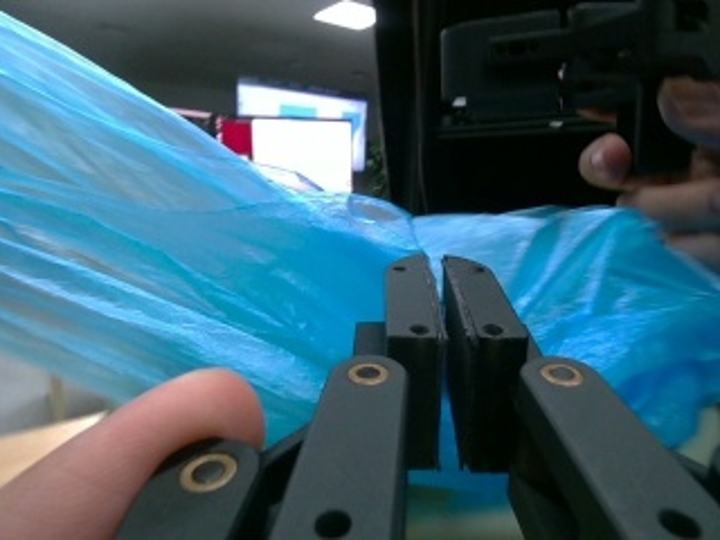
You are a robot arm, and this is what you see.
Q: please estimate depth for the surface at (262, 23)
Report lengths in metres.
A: 5.444
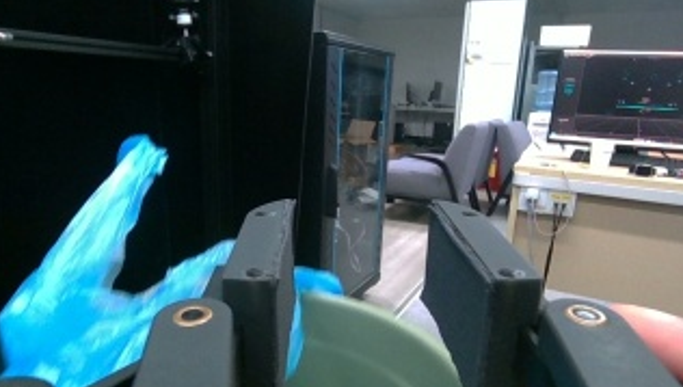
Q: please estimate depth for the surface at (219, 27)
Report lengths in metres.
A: 1.484
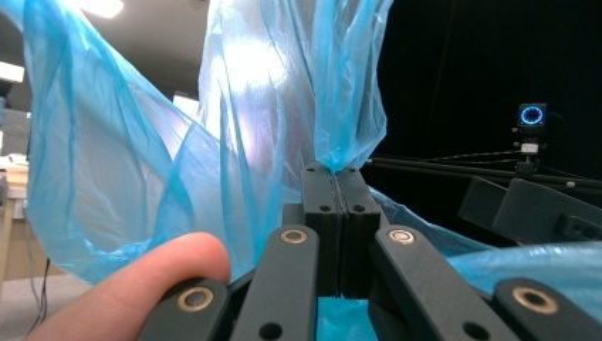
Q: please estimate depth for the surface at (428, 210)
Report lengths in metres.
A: 1.216
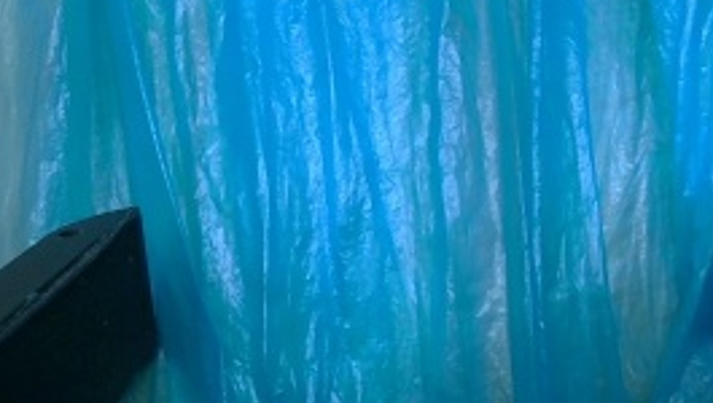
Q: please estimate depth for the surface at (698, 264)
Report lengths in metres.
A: 0.087
